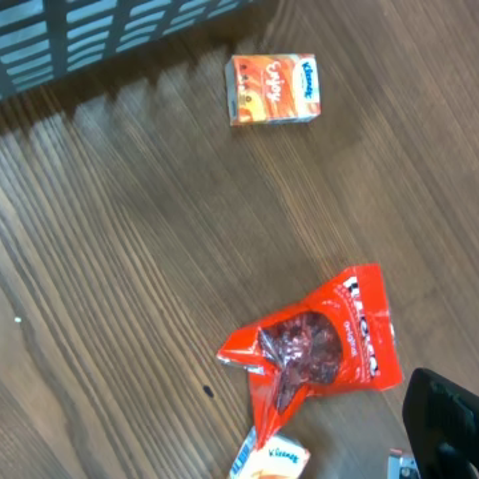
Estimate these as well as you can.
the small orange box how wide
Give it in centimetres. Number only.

5.3

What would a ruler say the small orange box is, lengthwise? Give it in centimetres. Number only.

7.6

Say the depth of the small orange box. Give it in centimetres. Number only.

34.6

